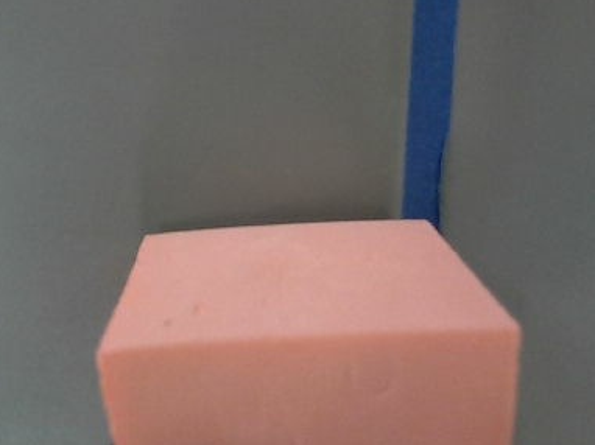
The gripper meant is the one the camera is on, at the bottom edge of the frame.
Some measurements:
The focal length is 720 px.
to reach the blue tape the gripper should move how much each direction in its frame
31 mm to the right, then 84 mm up, then 11 mm forward.
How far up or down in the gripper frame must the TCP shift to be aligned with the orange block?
32 mm up.
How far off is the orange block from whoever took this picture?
Roughly 107 mm.
